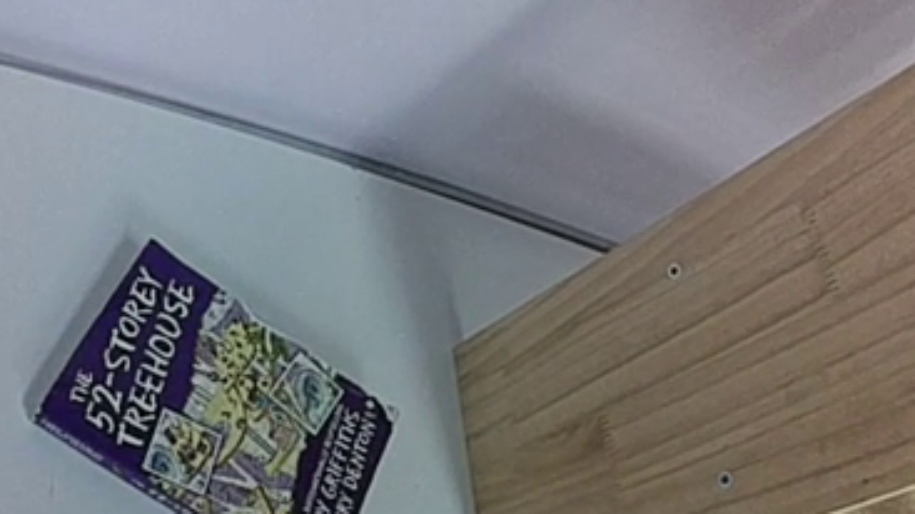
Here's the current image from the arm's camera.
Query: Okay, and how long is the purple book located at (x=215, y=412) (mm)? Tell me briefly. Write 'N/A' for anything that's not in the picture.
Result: Physically, the purple book located at (x=215, y=412) is about 195 mm in length.
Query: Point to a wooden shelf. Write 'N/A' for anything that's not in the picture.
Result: (x=826, y=313)
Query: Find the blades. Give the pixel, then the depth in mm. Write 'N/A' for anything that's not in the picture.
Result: N/A
